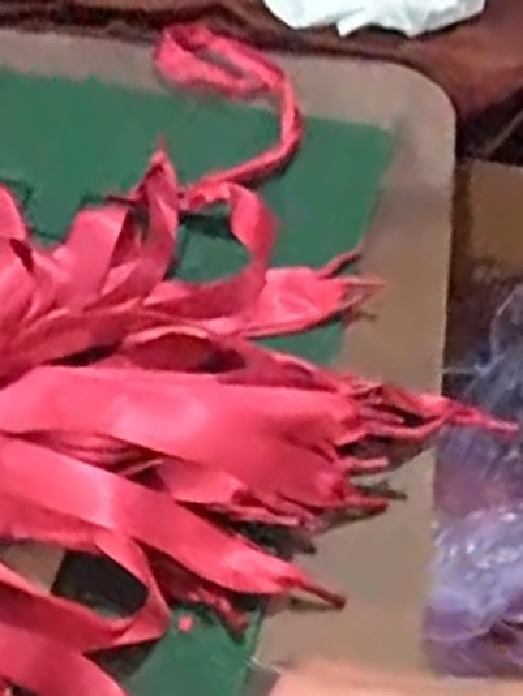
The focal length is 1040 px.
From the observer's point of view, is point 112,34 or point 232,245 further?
point 112,34

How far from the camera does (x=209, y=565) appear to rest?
1.293ft

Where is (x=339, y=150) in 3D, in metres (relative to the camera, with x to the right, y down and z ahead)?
(0.041, -0.102, 0.556)

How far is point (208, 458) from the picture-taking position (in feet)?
1.324

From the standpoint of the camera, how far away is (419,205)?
544 millimetres

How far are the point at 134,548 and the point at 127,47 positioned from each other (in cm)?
32.4

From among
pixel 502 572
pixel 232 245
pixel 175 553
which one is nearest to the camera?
pixel 175 553

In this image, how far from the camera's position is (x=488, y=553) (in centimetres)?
65.9

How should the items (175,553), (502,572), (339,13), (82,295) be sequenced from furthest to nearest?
(502,572) → (339,13) → (82,295) → (175,553)

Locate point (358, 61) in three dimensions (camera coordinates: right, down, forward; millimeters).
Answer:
(52, -153, 583)

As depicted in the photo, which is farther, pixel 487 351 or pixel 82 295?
pixel 487 351

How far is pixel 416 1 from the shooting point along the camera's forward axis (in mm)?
599

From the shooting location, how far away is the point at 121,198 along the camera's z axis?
0.517 m

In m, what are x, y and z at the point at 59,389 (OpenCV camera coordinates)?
(-0.081, 0.017, 0.419)

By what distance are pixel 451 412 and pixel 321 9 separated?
0.257m

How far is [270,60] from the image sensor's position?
0.580 m

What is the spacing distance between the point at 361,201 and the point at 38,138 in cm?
17.4

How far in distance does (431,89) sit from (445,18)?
55 millimetres

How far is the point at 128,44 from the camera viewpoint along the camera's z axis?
23.80 inches

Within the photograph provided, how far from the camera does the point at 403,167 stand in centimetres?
56.1

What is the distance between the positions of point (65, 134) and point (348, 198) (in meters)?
0.153

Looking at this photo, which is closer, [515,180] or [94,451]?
[94,451]

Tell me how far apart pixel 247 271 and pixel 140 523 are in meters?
0.153
